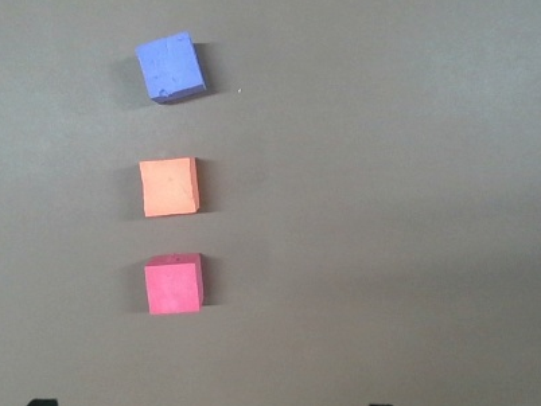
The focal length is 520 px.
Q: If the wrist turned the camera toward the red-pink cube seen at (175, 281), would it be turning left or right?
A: left
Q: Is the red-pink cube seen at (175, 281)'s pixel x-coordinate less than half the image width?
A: yes
